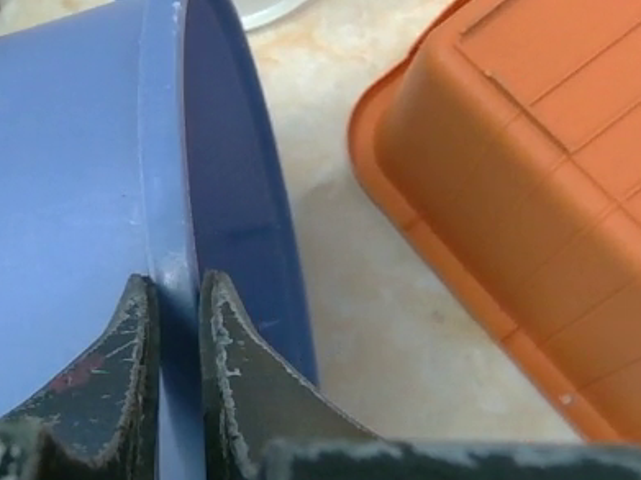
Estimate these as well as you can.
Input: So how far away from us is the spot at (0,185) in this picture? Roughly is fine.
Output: That's 0.16 metres.
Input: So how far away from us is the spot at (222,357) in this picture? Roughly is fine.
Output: That's 0.10 metres.
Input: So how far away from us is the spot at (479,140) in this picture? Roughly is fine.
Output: That's 0.32 metres.
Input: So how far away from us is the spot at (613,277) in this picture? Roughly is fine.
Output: That's 0.30 metres.
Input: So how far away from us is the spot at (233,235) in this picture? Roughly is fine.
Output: That's 0.29 metres.
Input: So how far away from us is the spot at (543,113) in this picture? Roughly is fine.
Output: That's 0.30 metres.
